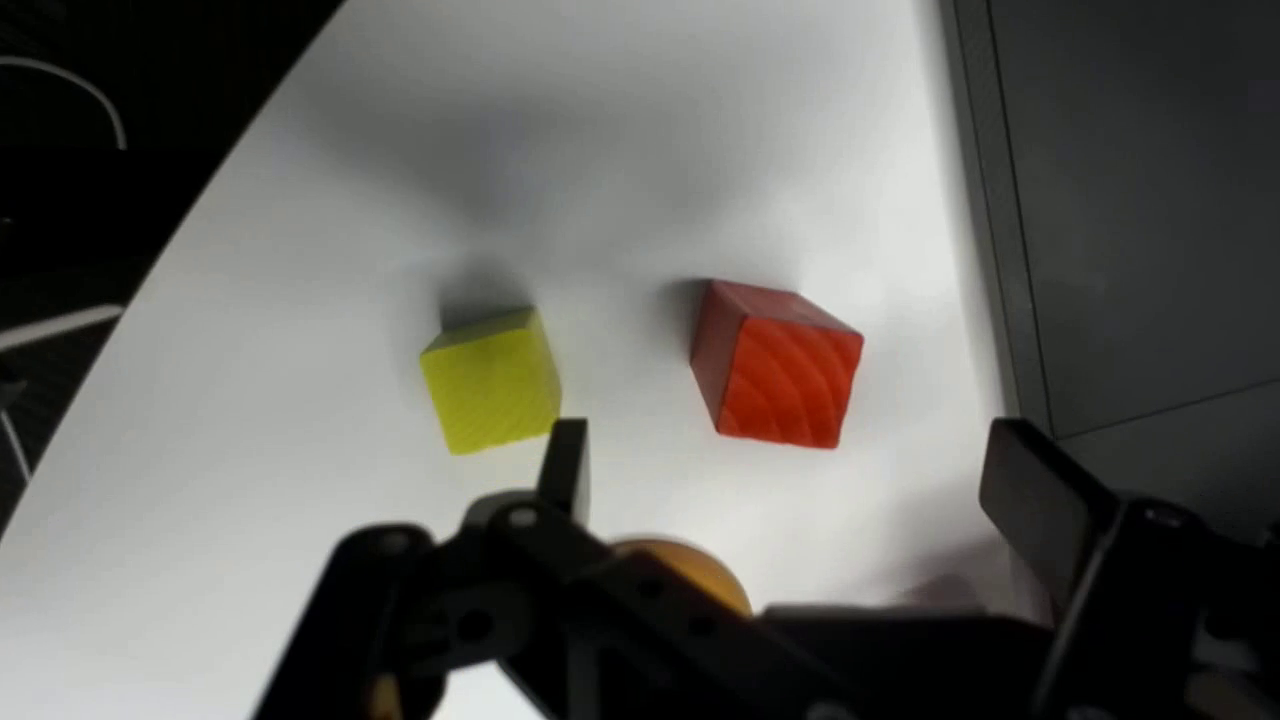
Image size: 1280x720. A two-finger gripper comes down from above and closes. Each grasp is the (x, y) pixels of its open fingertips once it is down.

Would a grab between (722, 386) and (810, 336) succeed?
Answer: No

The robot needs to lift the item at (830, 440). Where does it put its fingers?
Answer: [[709, 202], [797, 489]]

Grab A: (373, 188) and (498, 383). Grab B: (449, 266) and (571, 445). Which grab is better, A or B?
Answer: B

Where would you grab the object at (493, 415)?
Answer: [[412, 391], [588, 349]]

